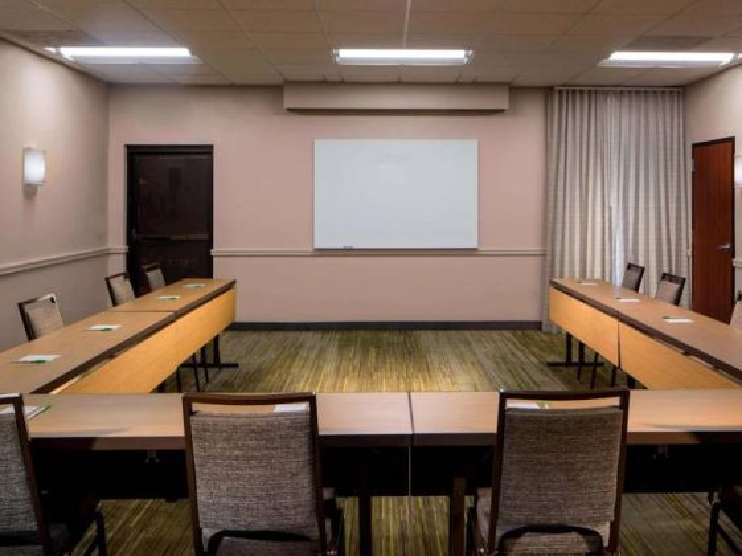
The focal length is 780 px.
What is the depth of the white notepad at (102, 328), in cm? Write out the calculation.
Opposite edges: (88, 327), (119, 327)
Real size ≈ 16.1 cm
Size in pixels = 119 - 88 = 31 px
Depth = focal length · real size / size in pixels = 780 · 16.1 / 31 = 405.1 cm
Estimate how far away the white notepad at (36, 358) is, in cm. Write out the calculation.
Opposite edges: (18, 359), (55, 359)
Real size ≈ 15.8 cm
Size in pixels = 55 - 18 = 37 px
Depth = focal length · real size / size in pixels = 780 · 15.8 / 37 = 333.1 cm
